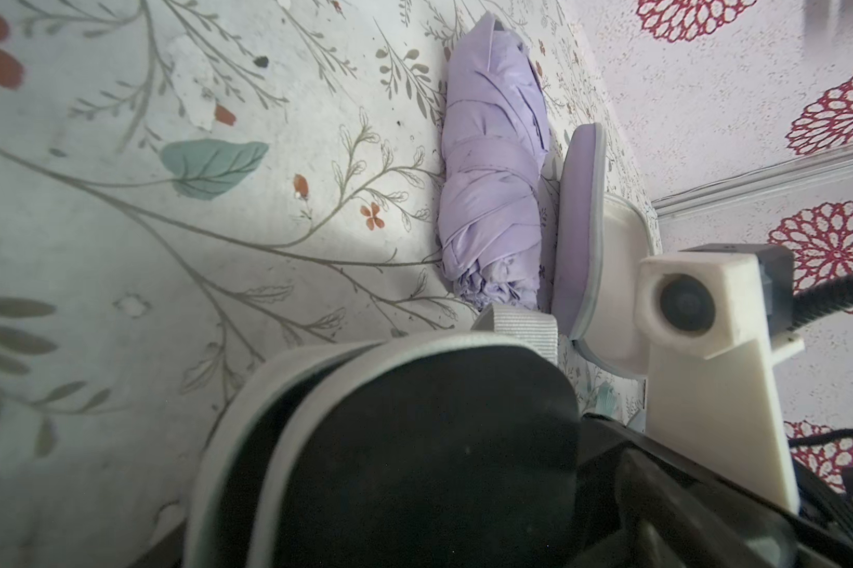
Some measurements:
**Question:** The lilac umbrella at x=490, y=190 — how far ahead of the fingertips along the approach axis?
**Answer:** 10 centimetres

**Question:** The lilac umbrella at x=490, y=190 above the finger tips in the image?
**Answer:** yes

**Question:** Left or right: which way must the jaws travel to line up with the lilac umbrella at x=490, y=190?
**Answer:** right

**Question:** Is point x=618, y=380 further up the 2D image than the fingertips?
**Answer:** yes

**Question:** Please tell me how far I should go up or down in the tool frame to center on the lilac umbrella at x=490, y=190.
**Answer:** 5 centimetres up

